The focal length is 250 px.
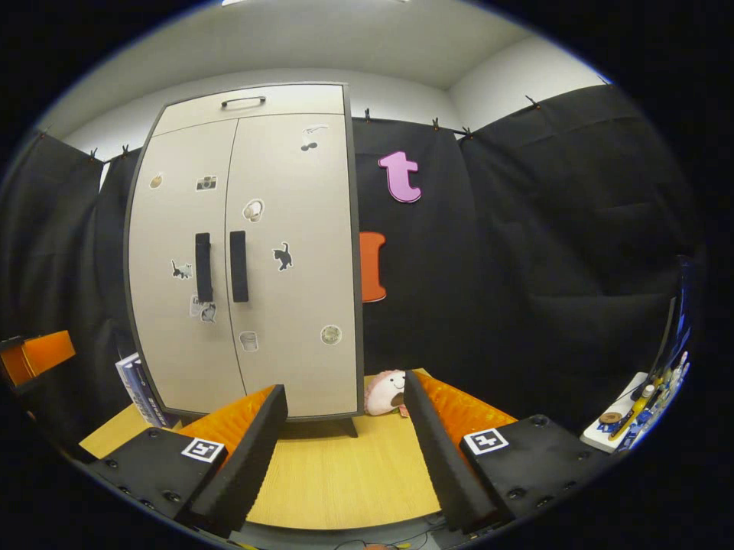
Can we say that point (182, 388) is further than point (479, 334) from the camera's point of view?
No

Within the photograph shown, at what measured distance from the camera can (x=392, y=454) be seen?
0.49 meters

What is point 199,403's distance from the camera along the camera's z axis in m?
0.42

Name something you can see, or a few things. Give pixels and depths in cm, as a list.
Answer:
- plush toy [386,392]: 66.9 cm

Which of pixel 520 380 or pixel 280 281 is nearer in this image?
pixel 280 281

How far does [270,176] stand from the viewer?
0.45 meters

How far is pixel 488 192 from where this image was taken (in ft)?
3.44

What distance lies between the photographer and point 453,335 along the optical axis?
3.708ft

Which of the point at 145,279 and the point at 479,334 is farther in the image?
the point at 479,334

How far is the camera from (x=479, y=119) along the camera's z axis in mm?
1108

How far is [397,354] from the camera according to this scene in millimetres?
1048

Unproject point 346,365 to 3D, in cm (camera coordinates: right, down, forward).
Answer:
(-4.3, 23.6, 52.4)

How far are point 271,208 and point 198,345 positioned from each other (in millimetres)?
383

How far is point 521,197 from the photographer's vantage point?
35.55 inches

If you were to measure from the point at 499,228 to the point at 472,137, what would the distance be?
607 millimetres

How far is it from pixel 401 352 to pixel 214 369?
811 mm

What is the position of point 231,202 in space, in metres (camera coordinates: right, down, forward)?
(-0.281, -0.179, 0.436)

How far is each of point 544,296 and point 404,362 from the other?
729mm
